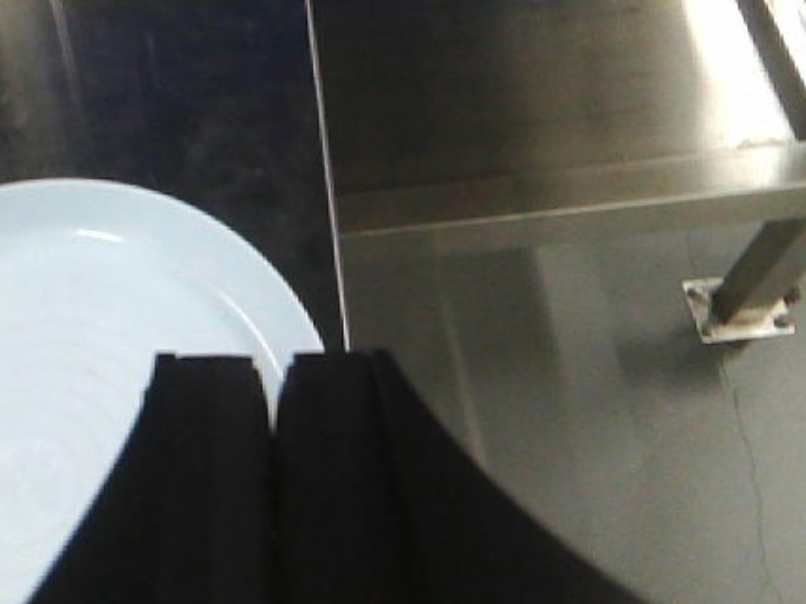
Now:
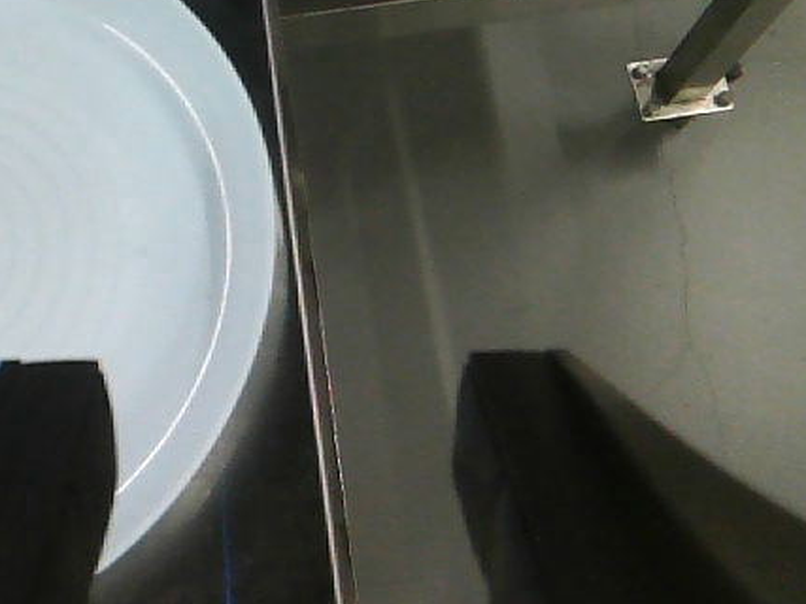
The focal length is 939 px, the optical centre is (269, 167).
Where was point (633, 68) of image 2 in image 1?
[688, 288]
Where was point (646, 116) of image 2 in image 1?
[705, 336]
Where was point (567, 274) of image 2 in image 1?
[633, 503]
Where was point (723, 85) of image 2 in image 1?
[782, 308]
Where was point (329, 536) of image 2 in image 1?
out of view
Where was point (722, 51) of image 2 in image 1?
[777, 275]
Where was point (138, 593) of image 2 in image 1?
out of view
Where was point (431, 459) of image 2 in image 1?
out of view
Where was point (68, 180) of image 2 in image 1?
hidden
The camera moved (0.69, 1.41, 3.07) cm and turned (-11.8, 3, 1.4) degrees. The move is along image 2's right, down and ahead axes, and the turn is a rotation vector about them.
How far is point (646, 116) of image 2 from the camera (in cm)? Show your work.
In image 1: (705, 336)
Lens distortion: small
Corrected for the turn = (705, 336) rotated by (11.8, -3, -1.4) degrees = (642, 130)
Disparity in y = 130 - 116 = 14 px
Pixels from centre = 130 - 167 = -37 px
Depth = (focal length × move down - pixels from centre × move ahead) / disparity = (939 × 1.41 - (-37) × 3.07) / 14 = (1323.99 - (-113.59)) / 14 = 1437.58 / 14 = 102.7 cm
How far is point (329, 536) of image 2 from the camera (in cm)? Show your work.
In image 1: out of view, so can't triangulate
Estimated depth ≈ 22.0 cm
